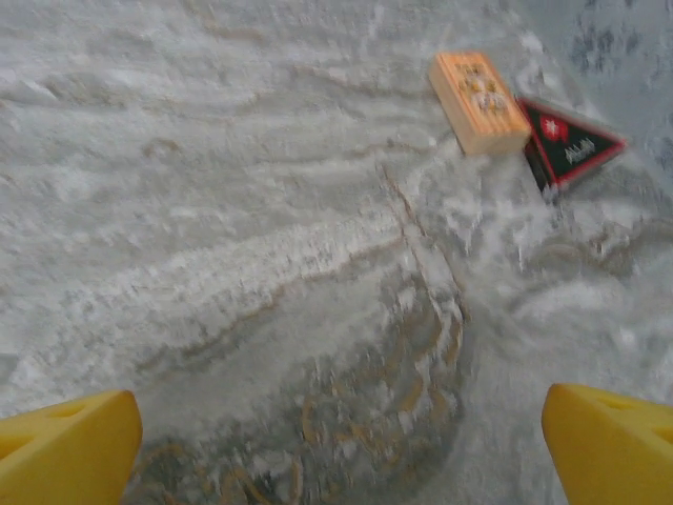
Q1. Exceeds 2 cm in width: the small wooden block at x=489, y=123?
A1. Yes

